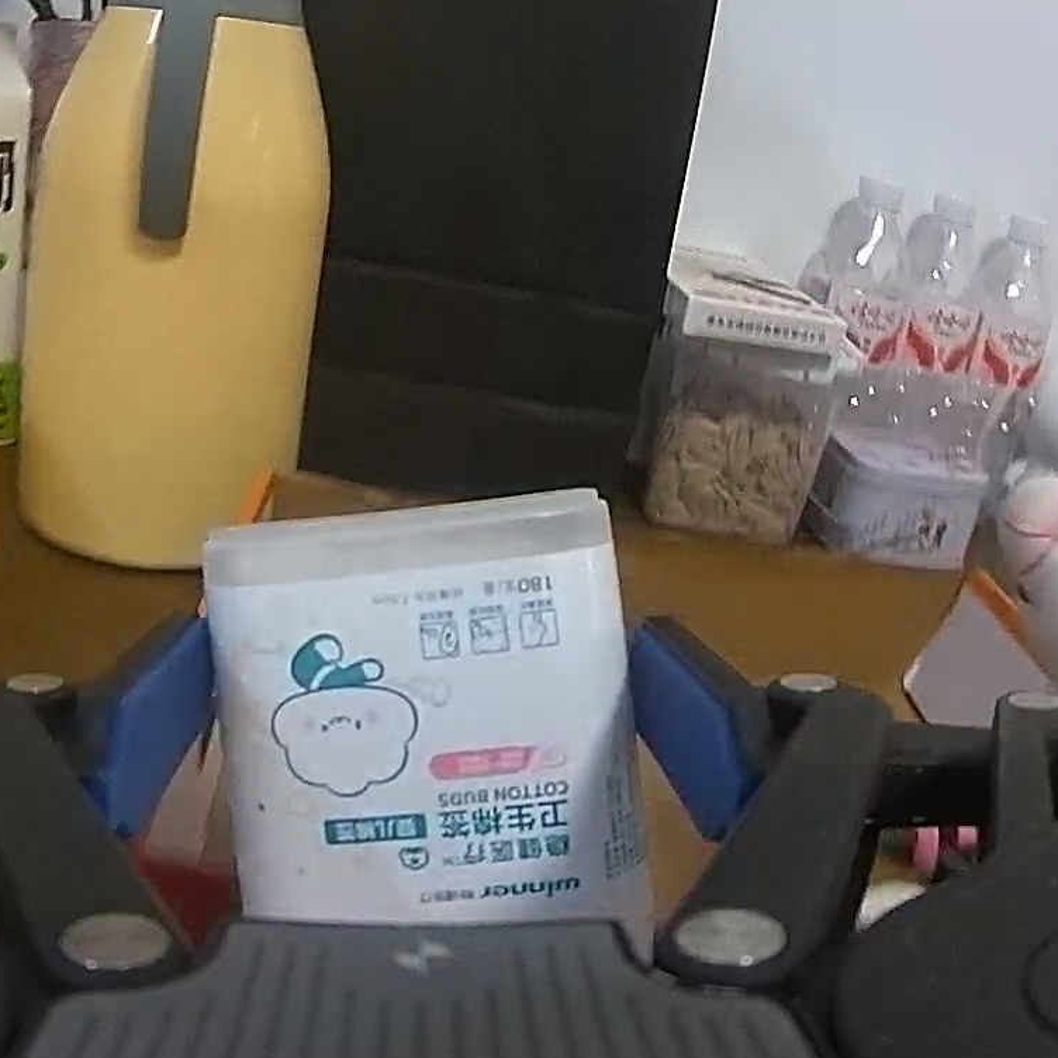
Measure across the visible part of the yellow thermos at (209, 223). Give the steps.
Real size ≈ 13.2 cm
Edges: (37, 201), (326, 238)
Size in the image = sqrt((326 - 37)^2 + (238 - 201)^2) = 291 px
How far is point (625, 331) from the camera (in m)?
0.581
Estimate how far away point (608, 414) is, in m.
0.596
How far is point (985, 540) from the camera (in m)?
0.662
